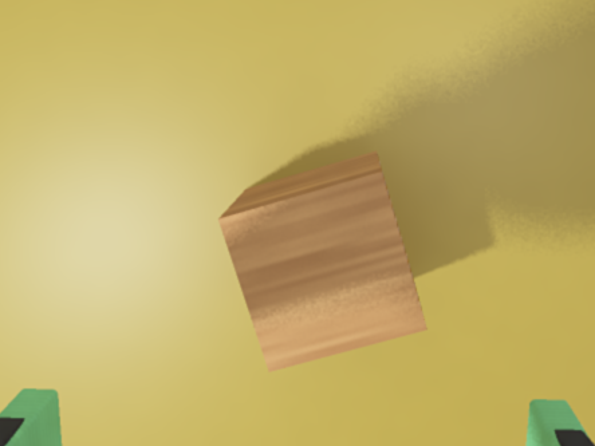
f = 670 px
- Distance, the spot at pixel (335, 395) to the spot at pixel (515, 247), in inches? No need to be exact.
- Approximately 3 inches.
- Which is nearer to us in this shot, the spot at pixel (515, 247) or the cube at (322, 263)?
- Pretty sure it's the cube at (322, 263).
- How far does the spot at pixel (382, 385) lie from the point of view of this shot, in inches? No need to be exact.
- Roughly 10 inches from the viewpoint.
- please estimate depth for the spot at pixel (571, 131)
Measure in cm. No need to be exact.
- Around 22 centimeters.
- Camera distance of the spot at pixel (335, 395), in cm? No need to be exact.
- Approximately 25 centimeters.
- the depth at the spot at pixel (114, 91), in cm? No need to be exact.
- The depth is 23 centimeters.
